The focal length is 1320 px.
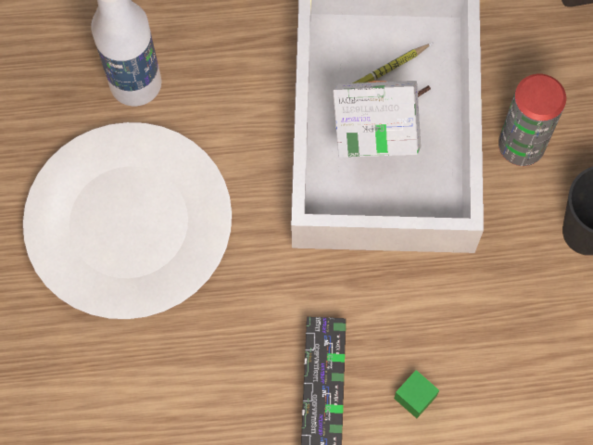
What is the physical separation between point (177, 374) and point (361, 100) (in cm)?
34.9

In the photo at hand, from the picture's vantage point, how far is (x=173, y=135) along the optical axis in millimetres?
1480

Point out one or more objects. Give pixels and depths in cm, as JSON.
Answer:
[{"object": "can", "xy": [532, 119], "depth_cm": 135.9}, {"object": "plate", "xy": [127, 221], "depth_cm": 145.7}]

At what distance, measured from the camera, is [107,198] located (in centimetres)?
146.6

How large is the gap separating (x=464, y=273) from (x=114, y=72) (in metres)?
0.438

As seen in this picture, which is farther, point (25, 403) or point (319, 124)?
point (319, 124)

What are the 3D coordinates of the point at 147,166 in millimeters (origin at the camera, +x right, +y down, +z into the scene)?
(-166, -63, 1478)

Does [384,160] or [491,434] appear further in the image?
[384,160]

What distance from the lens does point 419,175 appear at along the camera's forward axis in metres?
1.474

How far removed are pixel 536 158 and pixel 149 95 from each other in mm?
440

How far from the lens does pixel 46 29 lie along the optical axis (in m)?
1.541

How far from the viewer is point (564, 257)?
4.740 feet

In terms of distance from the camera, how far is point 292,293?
4.701ft

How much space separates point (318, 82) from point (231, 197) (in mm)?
171

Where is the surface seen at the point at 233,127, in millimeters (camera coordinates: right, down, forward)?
(-72, -108, 1498)

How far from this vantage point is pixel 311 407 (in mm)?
1352

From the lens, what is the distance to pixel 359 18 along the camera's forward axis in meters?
1.540
